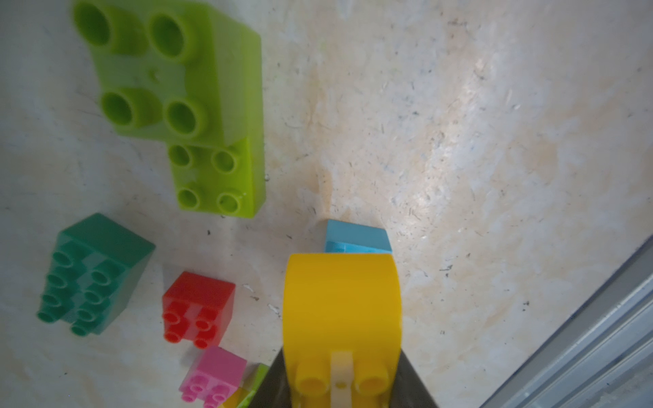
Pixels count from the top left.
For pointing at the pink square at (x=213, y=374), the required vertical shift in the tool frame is down.
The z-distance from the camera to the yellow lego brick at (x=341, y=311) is 6 centimetres.
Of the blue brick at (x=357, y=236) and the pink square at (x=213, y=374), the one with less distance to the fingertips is the blue brick.
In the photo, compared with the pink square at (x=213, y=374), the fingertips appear higher.
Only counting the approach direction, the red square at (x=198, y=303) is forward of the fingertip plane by 3 centimetres.
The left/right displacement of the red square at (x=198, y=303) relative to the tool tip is 7 centimetres left.
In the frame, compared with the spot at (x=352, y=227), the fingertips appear lower.
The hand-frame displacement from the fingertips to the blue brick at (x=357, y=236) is 1 centimetre right, 3 centimetres up and 3 centimetres forward.
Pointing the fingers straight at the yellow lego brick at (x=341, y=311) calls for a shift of 0 centimetres right and 4 centimetres up.
